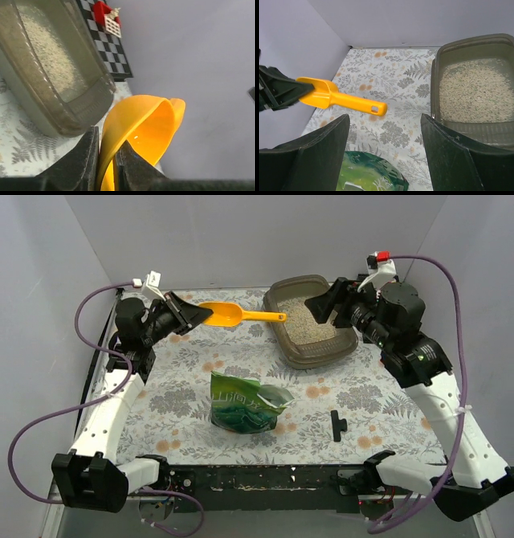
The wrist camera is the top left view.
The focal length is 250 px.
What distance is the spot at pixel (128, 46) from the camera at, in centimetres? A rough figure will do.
About 93 centimetres
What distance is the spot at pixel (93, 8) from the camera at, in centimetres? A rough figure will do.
About 81 centimetres
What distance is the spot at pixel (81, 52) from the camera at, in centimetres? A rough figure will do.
About 66 centimetres
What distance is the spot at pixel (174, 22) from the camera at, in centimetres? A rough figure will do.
About 84 centimetres
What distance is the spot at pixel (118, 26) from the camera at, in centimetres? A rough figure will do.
About 85 centimetres
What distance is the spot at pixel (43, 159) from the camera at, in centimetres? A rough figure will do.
About 49 centimetres
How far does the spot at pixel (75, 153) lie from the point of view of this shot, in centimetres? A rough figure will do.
About 10 centimetres
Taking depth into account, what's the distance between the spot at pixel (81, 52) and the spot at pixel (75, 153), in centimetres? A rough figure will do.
About 59 centimetres
